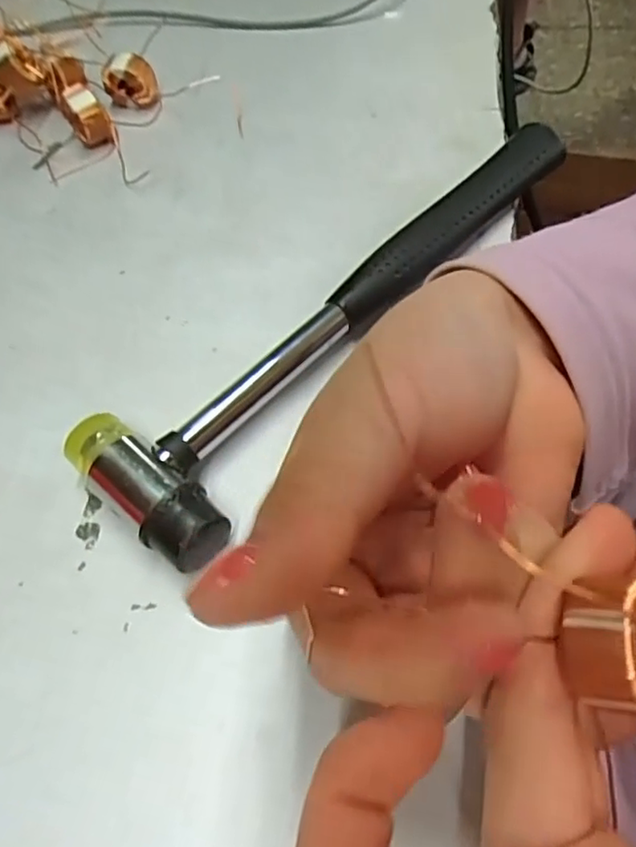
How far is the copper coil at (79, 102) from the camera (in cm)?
31.5
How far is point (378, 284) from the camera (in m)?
0.232
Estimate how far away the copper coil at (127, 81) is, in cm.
32.2
